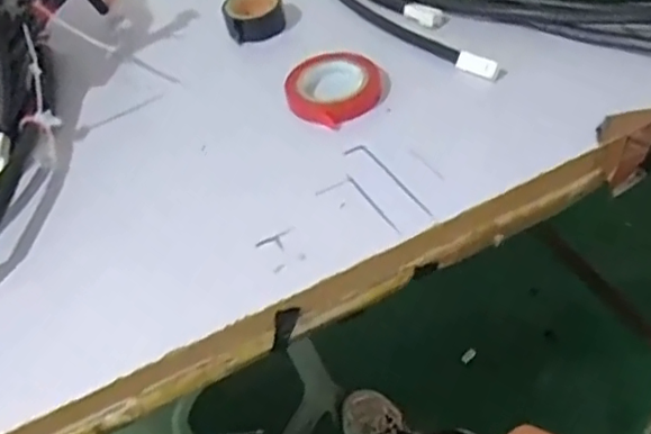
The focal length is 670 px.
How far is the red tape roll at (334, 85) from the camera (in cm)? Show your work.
Edges: (284, 90), (383, 90)
Real span ≈ 6.2 cm
Apparent span = 383 - 284 = 99 px
Depth = focal length · real span / apparent span = 670 · 6.2 / 99 = 42.0 cm
